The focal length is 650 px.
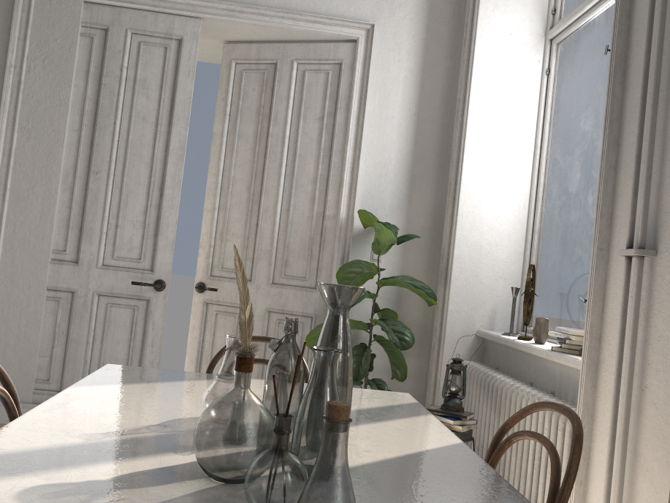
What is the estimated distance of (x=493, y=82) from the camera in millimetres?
4177

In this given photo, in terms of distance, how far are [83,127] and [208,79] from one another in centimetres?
4048

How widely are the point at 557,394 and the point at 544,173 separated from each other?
5.15ft

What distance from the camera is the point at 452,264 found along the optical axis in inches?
162

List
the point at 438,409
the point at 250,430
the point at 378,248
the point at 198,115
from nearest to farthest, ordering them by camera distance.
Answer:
the point at 250,430
the point at 438,409
the point at 378,248
the point at 198,115

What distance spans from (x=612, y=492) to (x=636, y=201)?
0.92m

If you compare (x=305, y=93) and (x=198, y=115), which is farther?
(x=198, y=115)

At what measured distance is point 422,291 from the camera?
13.0ft

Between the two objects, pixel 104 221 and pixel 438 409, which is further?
pixel 104 221

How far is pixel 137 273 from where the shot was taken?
4.29 m

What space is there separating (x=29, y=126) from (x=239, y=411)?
3.72 metres

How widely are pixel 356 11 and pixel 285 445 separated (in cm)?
394

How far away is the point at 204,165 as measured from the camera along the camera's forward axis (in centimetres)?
4468

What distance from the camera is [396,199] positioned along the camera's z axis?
447 centimetres

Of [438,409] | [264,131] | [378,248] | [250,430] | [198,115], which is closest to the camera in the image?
[250,430]

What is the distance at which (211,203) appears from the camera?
473 centimetres

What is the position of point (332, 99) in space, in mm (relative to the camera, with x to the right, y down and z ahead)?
(-16, -1060, 4522)

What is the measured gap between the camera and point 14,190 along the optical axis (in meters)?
4.20

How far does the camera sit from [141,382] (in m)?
2.04

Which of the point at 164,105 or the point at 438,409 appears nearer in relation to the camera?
the point at 438,409

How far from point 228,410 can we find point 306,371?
1.25m

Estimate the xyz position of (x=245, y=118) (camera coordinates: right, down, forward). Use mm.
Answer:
(-656, -968, 4712)

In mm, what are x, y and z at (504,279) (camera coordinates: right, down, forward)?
(1080, 179, 4151)
